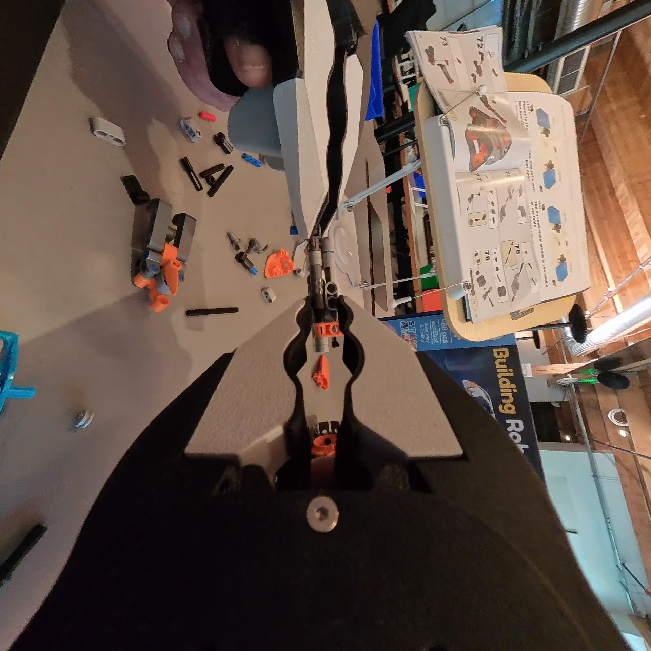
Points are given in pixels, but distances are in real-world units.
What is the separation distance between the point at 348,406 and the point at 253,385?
28mm

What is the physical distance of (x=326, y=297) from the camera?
151mm

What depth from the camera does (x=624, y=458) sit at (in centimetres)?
480.1

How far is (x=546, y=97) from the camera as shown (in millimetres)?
380

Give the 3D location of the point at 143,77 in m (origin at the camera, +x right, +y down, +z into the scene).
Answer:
(-0.126, -0.172, 0.190)

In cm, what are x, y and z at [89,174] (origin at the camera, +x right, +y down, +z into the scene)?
(-13.3, -8.5, 15.3)

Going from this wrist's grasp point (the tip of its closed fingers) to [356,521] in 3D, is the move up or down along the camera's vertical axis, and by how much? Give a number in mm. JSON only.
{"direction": "down", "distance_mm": 50}

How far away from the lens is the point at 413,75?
2626 mm

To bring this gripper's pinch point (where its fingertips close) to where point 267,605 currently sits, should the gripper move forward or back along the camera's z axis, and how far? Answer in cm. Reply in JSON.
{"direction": "back", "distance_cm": 11.3}

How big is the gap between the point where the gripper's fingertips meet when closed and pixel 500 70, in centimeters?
44.1

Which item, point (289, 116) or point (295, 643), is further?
point (289, 116)

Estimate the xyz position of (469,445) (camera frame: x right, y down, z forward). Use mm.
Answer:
(34, 29, 65)

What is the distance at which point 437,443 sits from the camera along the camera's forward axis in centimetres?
6.6

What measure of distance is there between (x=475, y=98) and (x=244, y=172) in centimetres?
29.9

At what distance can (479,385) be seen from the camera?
1.252 ft

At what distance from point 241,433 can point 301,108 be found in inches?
5.12

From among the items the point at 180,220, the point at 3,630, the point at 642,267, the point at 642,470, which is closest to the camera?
the point at 3,630

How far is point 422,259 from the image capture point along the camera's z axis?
7.165 feet

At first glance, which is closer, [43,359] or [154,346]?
[43,359]

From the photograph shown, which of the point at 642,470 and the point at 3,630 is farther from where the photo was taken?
the point at 642,470

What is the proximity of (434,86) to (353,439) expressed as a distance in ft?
1.366

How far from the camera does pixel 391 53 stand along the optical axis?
2.048 meters

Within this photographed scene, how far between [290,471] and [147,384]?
137 millimetres

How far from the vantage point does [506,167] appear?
1.168 ft

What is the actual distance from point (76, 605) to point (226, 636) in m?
0.025

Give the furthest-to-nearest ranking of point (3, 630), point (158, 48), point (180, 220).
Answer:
point (158, 48)
point (180, 220)
point (3, 630)

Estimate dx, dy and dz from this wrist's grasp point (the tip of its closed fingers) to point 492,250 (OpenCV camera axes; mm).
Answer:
(213, -81, 197)
